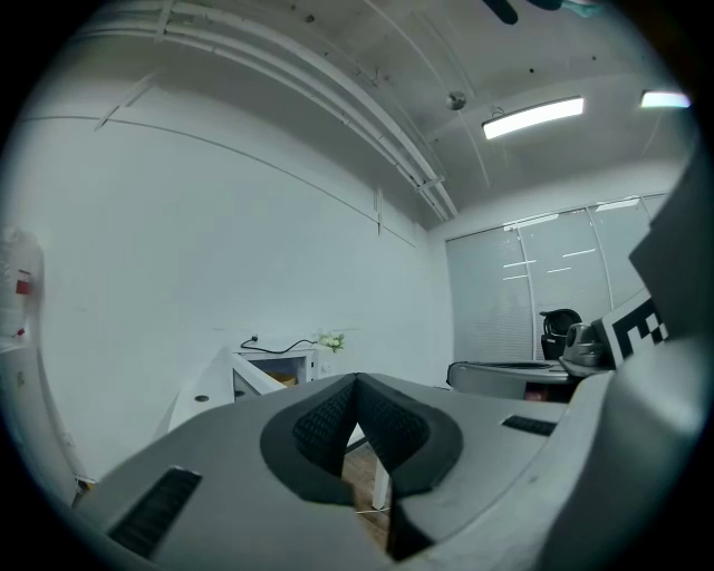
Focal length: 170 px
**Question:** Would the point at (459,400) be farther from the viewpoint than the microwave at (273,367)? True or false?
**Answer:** False

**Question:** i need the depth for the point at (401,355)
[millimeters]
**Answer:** Around 1817 mm.

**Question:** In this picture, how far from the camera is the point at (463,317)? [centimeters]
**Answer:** Somewhere near 229.6 cm.

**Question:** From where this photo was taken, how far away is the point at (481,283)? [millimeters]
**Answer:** It's roughly 2186 mm from the lens.

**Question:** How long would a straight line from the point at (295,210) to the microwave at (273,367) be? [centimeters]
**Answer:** 108.5 cm or so.

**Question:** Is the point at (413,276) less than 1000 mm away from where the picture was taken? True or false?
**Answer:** False

